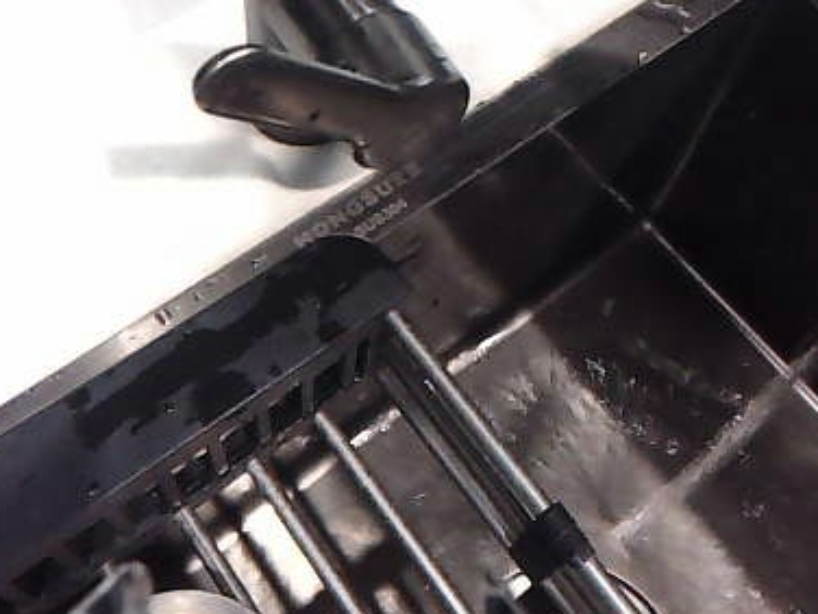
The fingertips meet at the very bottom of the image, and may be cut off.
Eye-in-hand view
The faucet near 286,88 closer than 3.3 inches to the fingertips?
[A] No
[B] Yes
A

